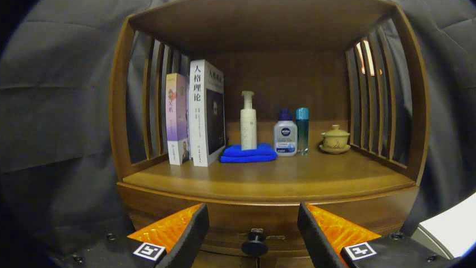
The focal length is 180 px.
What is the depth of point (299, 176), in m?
0.327
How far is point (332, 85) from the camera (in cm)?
53.8
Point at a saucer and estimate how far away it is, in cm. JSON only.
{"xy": [331, 150], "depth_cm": 46.1}
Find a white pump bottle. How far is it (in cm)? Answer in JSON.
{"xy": [248, 114], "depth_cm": 48.9}
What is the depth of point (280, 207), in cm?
23.2
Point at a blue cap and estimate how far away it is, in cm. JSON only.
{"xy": [303, 113], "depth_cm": 47.0}
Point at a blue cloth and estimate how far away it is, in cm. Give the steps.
Pixel: (263, 153)
Endpoints: (222, 155), (275, 151)
Size in the image = sqrt((275 - 222)^2 + (155 - 151)^2) = 53 px
True size: about 12.6 cm
Depth = focal length * true size / size in the image = 180 * 12.6 / 53 = 42.8 cm
